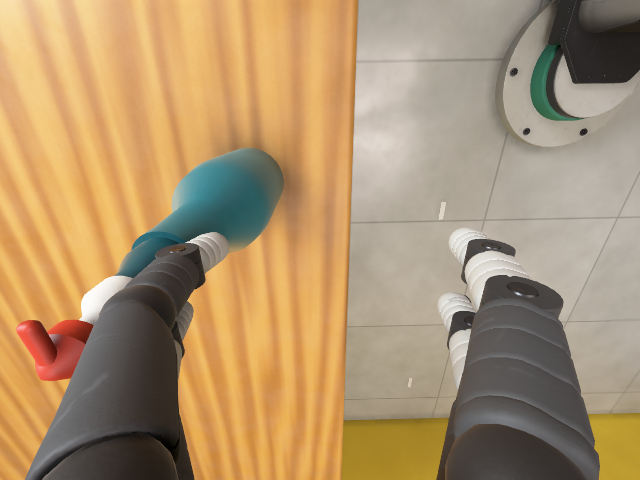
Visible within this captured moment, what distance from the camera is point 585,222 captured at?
46.15 inches

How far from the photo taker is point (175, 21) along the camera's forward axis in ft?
0.806

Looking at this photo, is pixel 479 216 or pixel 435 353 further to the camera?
pixel 435 353

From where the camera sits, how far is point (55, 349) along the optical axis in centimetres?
7.4

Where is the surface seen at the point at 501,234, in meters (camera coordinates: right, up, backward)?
(0.830, 0.025, -1.191)

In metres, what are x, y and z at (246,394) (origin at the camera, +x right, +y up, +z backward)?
(-0.132, -0.277, -0.467)

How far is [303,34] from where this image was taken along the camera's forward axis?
251 millimetres

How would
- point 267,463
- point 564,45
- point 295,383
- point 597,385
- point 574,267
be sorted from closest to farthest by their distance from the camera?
point 295,383
point 267,463
point 564,45
point 574,267
point 597,385

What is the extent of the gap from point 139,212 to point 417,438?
6.616ft

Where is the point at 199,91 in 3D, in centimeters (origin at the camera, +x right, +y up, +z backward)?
(-12.5, 15.4, -27.0)

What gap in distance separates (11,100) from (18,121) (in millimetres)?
20

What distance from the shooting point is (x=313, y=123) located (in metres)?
0.284

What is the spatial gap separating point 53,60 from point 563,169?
4.956 feet

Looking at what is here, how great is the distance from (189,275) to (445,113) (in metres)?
1.135

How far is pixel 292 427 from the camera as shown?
20.02 inches

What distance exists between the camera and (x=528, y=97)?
3.019 ft

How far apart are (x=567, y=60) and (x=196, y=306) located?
1205mm

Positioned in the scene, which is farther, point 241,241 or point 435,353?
point 435,353

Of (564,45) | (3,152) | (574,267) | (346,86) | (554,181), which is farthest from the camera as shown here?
(574,267)

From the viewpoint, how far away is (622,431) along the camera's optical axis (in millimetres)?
1654

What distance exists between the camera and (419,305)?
1.353 m

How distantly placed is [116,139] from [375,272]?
3.701ft

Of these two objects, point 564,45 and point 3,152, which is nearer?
point 3,152
